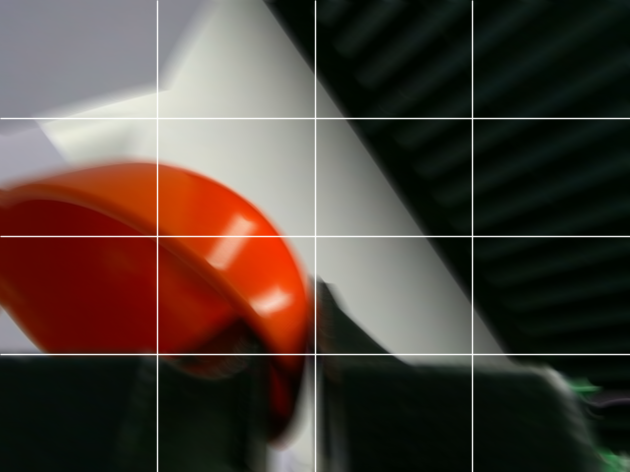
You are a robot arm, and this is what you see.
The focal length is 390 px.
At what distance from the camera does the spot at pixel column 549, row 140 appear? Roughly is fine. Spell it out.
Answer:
one hundred forty-two centimetres
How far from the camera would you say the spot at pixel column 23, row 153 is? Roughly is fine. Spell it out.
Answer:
seventy-nine centimetres
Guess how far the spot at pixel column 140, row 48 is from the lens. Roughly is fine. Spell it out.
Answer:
eighty centimetres
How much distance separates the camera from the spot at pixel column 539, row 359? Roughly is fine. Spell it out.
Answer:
one hundred ninety-four centimetres
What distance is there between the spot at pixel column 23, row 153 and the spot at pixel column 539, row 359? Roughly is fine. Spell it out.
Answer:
two hundred twenty-four centimetres
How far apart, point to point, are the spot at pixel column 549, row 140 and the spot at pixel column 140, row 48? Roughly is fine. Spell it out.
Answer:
one hundred thirty-nine centimetres
